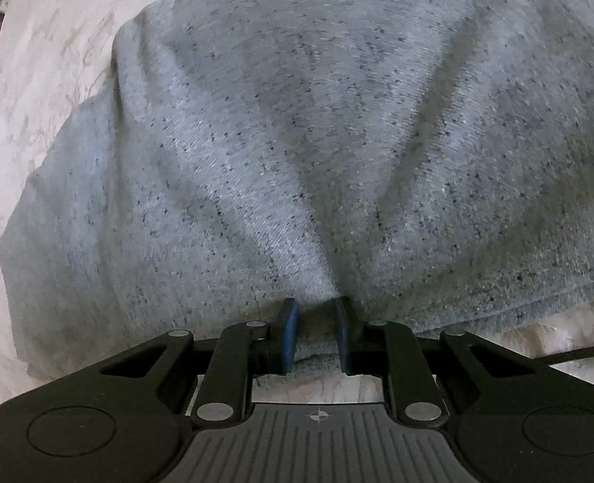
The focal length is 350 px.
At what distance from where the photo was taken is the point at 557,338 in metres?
0.11

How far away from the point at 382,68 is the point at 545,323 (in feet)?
0.42

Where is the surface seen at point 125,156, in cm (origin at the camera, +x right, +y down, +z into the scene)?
(-9.8, -4.7, 17.7)

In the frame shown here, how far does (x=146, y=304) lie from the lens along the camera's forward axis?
0.16 m

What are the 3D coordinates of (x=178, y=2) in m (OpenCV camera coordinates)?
(-0.081, -0.155, 0.180)

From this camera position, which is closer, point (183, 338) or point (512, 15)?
point (183, 338)

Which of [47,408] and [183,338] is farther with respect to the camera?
[183,338]

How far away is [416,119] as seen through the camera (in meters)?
0.13

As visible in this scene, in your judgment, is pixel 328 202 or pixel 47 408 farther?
pixel 328 202

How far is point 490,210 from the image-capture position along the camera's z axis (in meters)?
0.12

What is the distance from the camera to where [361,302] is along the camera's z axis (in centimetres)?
13.2

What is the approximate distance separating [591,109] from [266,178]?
0.486 feet

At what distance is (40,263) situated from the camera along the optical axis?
197 millimetres

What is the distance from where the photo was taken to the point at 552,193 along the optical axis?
0.11 m

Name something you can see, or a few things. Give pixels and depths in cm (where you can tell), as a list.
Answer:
- bed (38,54)
- grey pants (321,125): 14.0 cm

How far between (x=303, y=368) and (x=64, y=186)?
195 mm

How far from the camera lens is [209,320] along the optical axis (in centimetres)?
14.9

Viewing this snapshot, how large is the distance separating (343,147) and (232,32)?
9.5 cm
